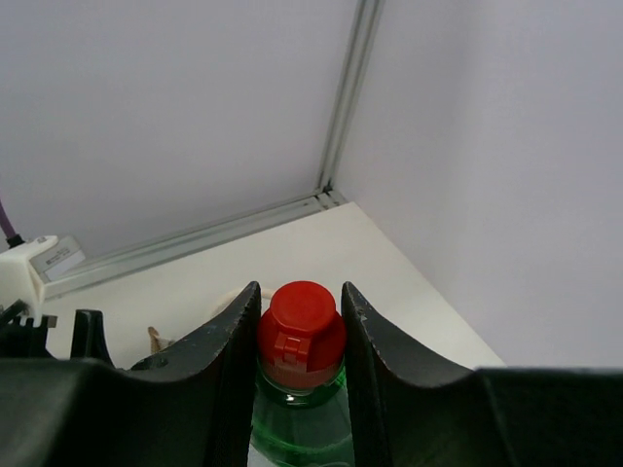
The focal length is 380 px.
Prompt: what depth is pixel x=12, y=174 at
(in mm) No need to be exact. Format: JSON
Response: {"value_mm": 495}

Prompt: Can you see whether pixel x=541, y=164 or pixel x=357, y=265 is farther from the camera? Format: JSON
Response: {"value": "pixel x=357, y=265"}

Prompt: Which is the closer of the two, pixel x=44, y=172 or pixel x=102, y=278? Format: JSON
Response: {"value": "pixel x=44, y=172"}

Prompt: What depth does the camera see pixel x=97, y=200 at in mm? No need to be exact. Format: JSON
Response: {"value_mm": 586}

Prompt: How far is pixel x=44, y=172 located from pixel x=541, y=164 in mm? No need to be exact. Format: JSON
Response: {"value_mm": 651}

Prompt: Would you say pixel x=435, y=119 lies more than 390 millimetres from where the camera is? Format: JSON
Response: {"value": true}

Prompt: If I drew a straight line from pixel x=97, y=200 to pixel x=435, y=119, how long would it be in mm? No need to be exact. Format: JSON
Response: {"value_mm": 534}

